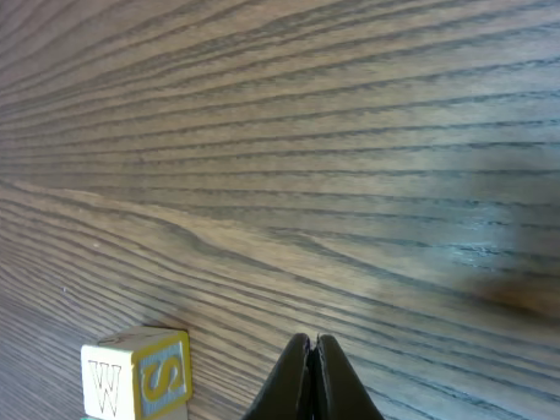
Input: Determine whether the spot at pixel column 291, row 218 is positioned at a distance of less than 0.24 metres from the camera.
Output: yes
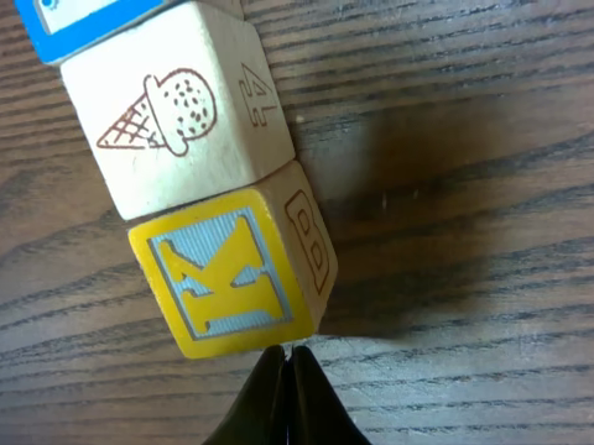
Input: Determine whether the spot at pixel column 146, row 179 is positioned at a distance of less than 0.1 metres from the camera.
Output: yes
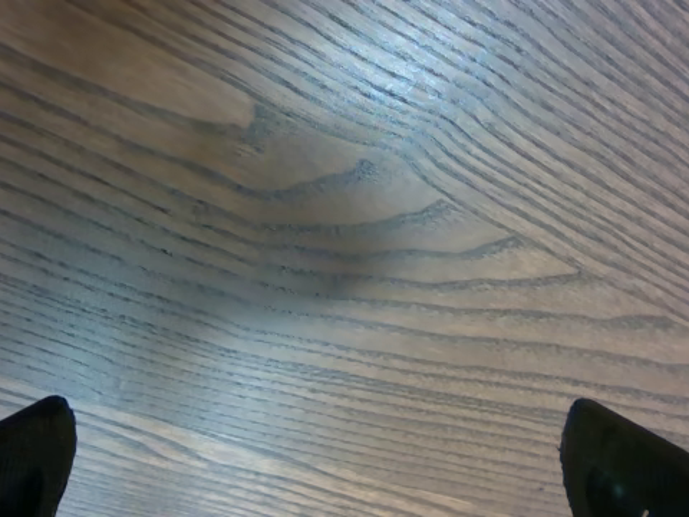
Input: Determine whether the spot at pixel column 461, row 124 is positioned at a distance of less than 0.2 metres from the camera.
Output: yes
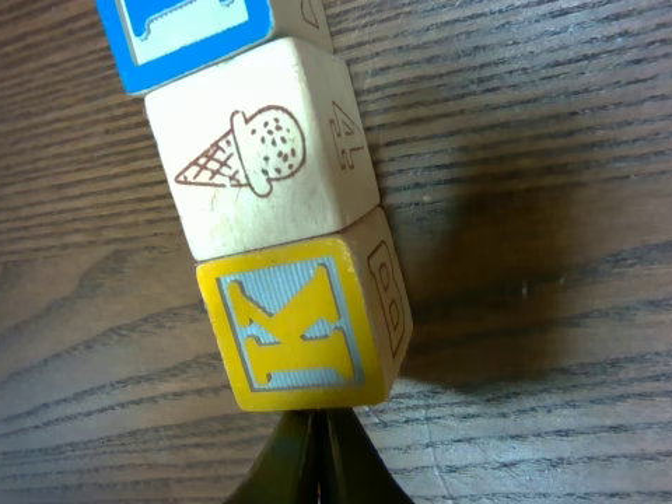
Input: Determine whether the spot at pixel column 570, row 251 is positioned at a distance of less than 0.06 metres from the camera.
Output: no
